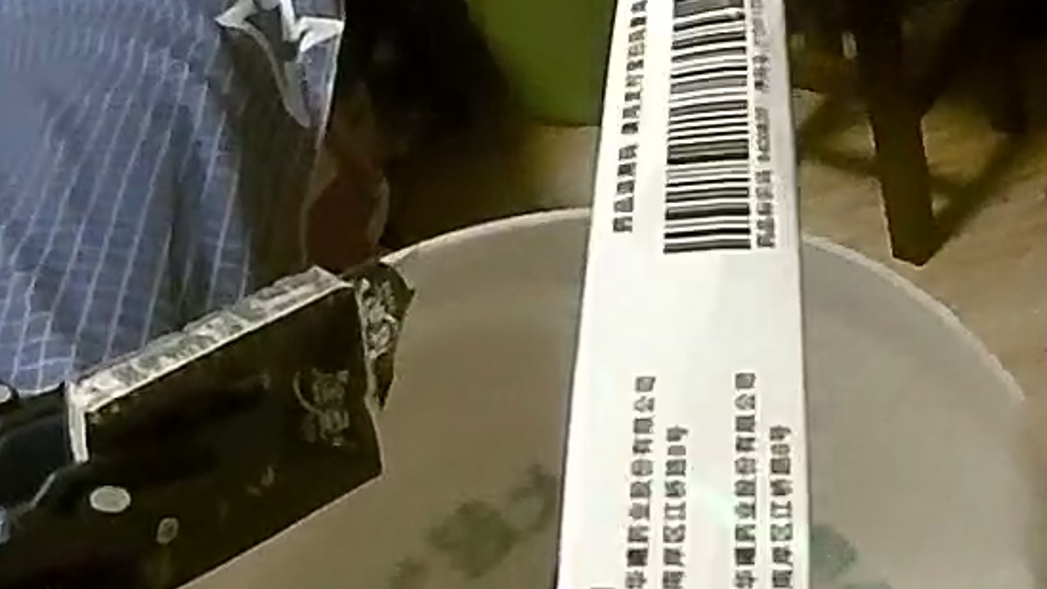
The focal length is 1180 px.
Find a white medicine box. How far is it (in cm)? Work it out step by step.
Position in the image: (679, 373)
Edge pixels: (561, 519), (808, 525)
Span in the image = √((808 - 561)² + (525 - 519)²) = 247 px
Actual span ≈ 2.0 cm
Depth = focal length · actual span / span in the image = 1180 · 2.0 / 247 = 9.6 cm
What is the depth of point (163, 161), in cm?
51.5
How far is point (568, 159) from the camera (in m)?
1.317
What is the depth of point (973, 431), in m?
0.259
